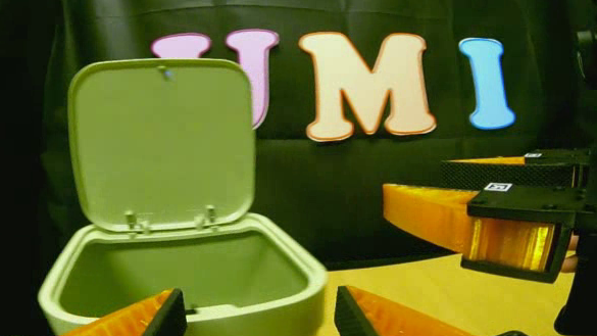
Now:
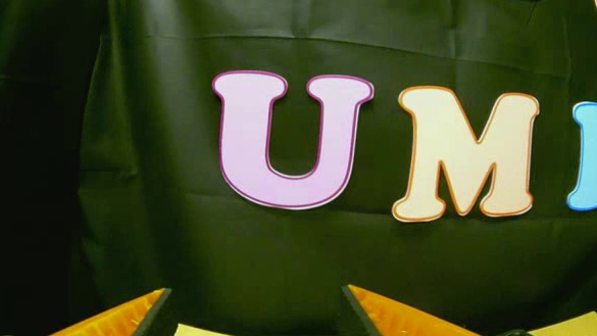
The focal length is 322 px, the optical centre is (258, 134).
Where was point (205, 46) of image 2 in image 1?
[144, 20]
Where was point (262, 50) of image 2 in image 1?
[190, 17]
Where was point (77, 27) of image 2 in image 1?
[40, 11]
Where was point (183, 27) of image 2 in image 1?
[125, 7]
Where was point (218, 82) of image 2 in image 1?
[156, 45]
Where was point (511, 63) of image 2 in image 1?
[394, 11]
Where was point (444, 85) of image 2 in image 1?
[337, 30]
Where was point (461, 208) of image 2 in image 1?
[368, 128]
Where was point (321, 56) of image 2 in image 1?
[236, 17]
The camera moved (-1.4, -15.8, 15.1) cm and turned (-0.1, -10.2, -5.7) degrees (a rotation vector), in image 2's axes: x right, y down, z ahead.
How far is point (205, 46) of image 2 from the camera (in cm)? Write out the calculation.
Same point in image 1: (144, 20)
Lens distortion: too large to triangulate
Estimated depth ≈ 66.4 cm
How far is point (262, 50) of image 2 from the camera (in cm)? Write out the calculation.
Same point in image 1: (190, 17)
Lens distortion: too large to triangulate
Estimated depth ≈ 63.5 cm
